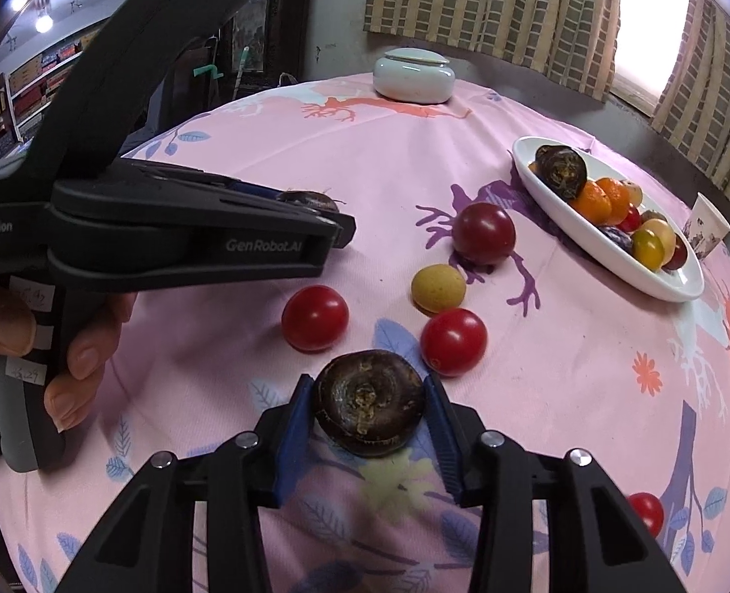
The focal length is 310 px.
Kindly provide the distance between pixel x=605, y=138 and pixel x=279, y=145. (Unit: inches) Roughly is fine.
My estimate is 41 inches.
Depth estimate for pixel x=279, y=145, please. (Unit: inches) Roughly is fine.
11 inches, roughly.
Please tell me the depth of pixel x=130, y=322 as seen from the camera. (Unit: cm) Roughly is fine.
Depth: 14 centimetres.
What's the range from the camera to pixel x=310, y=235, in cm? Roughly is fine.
It's about 9 centimetres away.
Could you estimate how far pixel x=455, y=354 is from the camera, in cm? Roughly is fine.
I'd say 12 centimetres.
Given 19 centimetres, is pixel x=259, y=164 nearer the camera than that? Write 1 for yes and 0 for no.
0
